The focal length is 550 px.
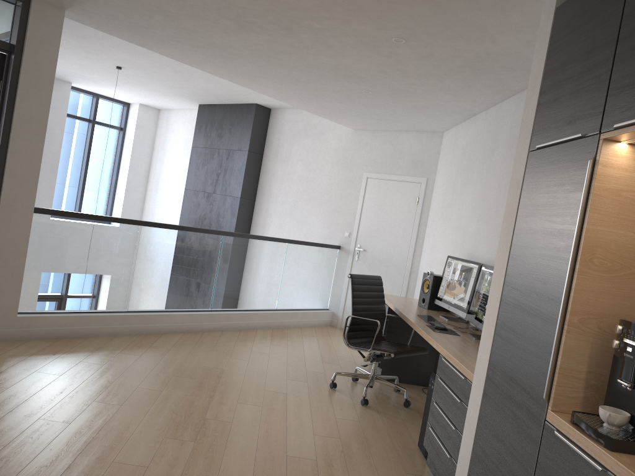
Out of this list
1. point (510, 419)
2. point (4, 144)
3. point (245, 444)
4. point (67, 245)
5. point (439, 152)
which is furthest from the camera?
point (439, 152)

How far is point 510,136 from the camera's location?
4.50 metres

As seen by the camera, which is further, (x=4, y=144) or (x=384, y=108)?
(x=384, y=108)

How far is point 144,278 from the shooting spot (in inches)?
213

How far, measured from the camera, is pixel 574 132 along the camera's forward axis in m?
2.23

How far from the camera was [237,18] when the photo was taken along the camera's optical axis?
12.7ft

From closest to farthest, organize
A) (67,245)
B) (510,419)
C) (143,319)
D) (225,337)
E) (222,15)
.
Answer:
(510,419) → (222,15) → (67,245) → (143,319) → (225,337)

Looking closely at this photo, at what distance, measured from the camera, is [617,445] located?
67.3 inches

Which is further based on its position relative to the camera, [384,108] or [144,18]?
[384,108]

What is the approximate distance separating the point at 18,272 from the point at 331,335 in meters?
3.68

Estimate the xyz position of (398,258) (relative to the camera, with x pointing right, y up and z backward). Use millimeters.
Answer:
(1015, -261, -6898)

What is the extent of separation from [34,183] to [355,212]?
409 cm

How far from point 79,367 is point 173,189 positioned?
654 centimetres

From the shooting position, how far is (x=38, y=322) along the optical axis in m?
4.61

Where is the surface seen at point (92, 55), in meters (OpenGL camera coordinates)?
(-2.93, 2.38, -7.17)

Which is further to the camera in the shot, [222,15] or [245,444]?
[222,15]

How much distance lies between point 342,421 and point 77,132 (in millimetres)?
8444

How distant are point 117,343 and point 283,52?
2.92 m

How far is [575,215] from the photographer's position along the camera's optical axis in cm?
211

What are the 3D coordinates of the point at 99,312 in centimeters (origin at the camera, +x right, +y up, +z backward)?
(-202, -69, -509)

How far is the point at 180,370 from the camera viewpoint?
446 centimetres

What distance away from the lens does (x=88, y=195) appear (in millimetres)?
10545

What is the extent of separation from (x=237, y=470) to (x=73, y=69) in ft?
24.0
